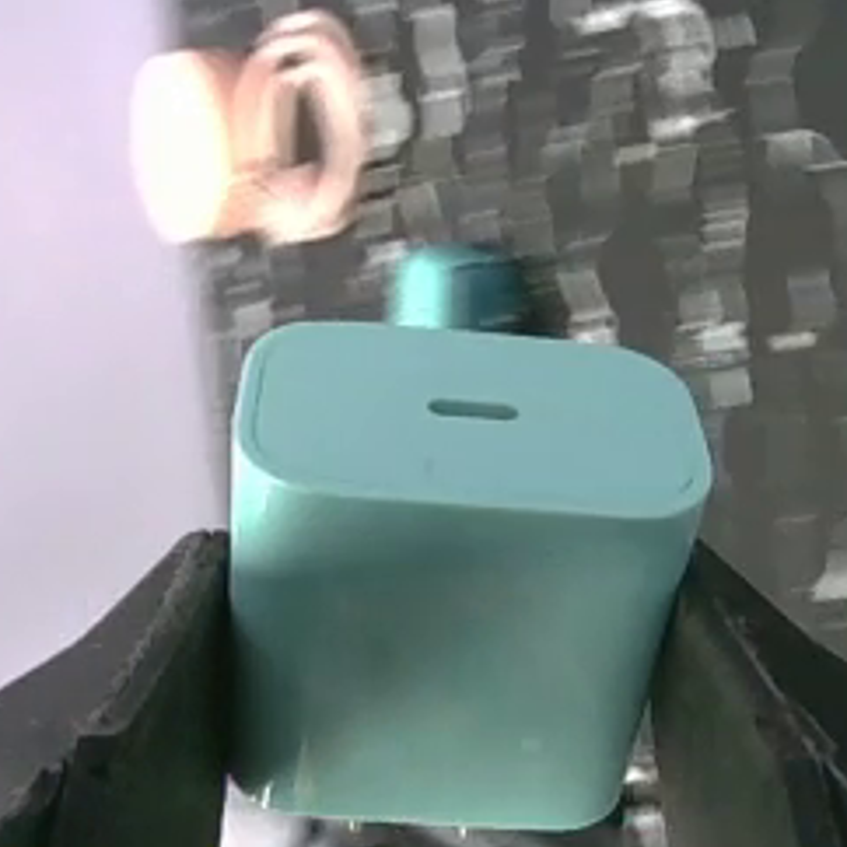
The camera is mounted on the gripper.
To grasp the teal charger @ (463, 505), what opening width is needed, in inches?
about 1.5 inches
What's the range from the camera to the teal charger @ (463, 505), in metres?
about 0.114 metres
